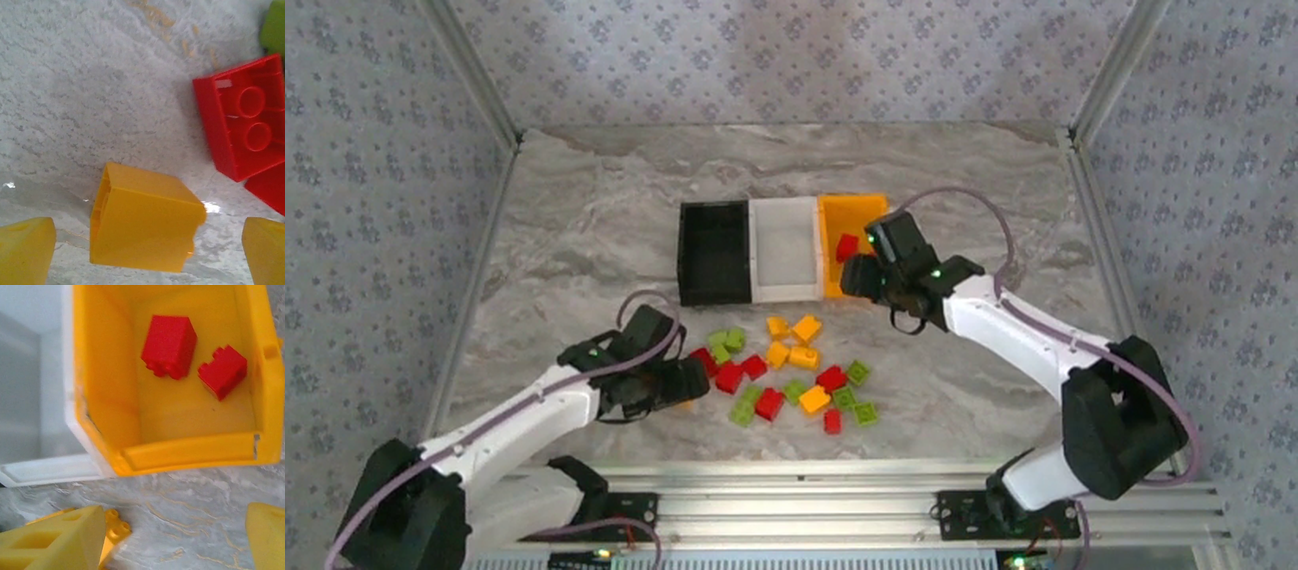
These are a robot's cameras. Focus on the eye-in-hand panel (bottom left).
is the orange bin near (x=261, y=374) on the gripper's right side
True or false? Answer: true
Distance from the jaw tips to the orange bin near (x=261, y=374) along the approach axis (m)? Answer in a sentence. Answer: Along the tool axis, the orange bin near (x=261, y=374) sits beyond the tool tip by 0.051 m.
